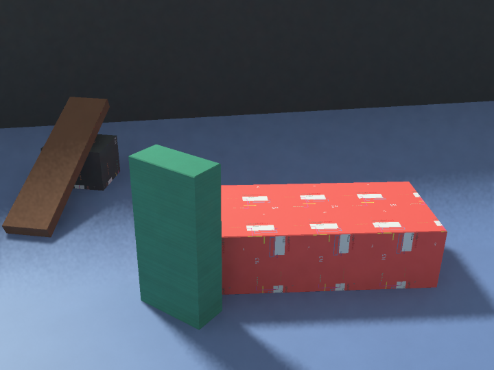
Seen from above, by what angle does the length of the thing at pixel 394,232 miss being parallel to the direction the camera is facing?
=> 86°
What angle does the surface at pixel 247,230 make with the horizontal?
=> 0°
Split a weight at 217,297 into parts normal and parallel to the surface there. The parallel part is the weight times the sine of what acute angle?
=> 90°
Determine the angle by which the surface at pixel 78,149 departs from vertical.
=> 66°
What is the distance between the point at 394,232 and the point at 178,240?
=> 22 cm
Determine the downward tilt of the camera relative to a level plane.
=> 26°
